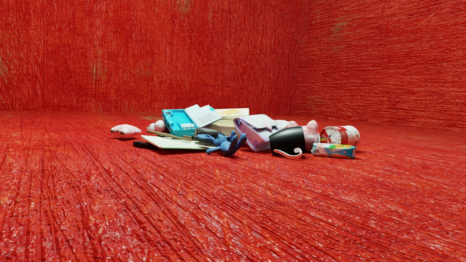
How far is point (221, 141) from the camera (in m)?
0.93
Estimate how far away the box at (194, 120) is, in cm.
121.1
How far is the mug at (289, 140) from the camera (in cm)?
98.4
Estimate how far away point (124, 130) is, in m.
1.18
